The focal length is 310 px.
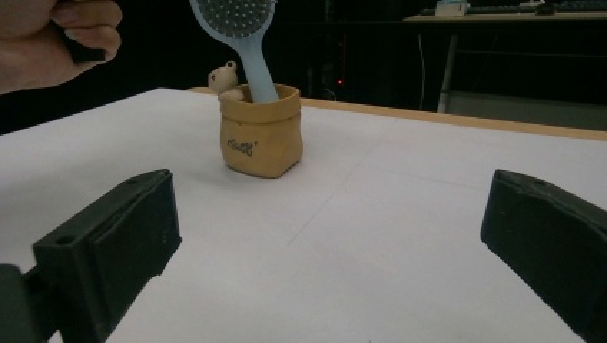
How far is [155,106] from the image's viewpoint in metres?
0.53

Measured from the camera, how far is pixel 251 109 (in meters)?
0.28

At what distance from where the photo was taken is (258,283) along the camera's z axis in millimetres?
196

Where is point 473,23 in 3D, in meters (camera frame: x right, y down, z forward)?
(0.524, -0.456, 0.951)

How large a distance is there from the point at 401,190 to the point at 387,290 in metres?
0.12

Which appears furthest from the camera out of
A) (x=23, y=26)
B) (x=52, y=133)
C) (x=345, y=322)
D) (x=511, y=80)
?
(x=511, y=80)

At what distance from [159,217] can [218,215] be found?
0.18 m

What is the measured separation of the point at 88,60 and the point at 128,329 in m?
0.21

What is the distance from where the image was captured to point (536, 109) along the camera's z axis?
1.42 meters

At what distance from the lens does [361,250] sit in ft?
0.71

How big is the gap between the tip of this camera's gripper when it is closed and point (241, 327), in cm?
10.7

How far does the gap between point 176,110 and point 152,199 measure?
1.560ft

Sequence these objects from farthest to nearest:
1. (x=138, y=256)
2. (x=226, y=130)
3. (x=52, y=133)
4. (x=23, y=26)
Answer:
(x=52, y=133) → (x=226, y=130) → (x=23, y=26) → (x=138, y=256)

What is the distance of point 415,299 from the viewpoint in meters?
0.18

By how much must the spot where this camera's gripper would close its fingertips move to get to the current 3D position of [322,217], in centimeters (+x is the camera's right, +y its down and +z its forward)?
(0.7, 3.1, 13.9)

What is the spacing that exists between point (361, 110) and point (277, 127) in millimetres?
271

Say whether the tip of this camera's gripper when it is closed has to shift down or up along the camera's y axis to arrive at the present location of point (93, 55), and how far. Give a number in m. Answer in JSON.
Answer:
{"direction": "up", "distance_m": 0.100}

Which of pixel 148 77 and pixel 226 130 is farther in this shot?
pixel 148 77

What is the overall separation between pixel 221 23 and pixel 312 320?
24.5 centimetres

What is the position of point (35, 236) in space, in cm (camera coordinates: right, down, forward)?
(-21.3, 5.2, 24.5)

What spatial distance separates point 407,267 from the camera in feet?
0.66

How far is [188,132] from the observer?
16.70 inches

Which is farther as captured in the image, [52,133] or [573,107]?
[573,107]

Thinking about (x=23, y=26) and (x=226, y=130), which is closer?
(x=23, y=26)

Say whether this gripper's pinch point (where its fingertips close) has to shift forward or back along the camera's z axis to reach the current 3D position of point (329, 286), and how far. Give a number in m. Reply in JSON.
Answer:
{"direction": "forward", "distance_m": 0.079}

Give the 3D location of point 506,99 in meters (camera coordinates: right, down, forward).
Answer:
(0.961, -0.341, 1.462)

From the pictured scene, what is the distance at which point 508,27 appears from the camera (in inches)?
35.94
